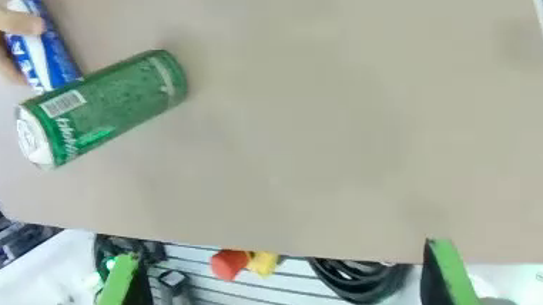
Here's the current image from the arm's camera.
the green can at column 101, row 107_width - 1.8 inches.
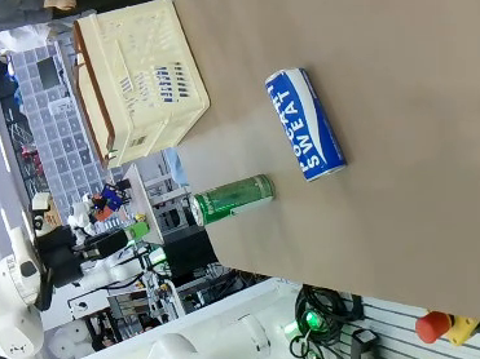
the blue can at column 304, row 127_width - 1.9 inches.
